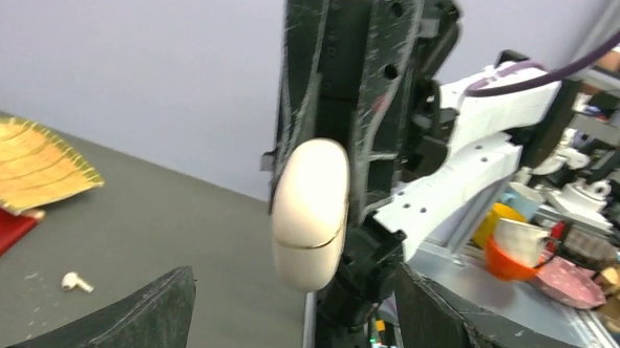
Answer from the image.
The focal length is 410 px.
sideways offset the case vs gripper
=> 0.2in right
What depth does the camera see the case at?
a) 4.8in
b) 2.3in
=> a
